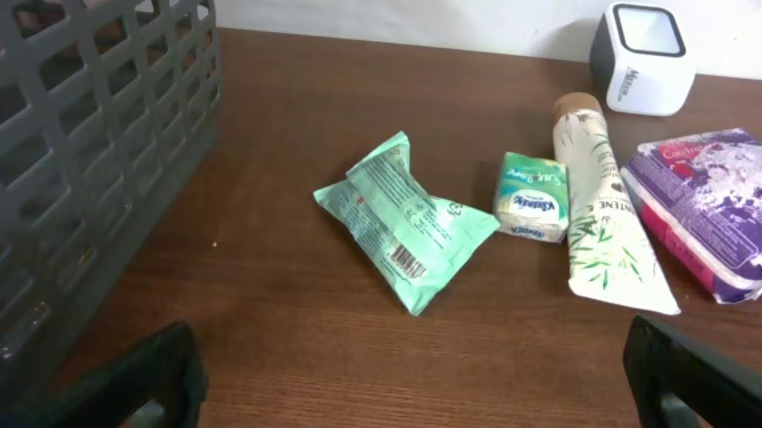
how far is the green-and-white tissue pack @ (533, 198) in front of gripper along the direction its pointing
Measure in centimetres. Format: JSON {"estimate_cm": 21.7}
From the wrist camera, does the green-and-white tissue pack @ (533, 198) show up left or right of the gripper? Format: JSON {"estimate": "right"}
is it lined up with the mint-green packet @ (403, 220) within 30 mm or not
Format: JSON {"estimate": false}
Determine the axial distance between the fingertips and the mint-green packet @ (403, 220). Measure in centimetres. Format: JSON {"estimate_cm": 17.1}
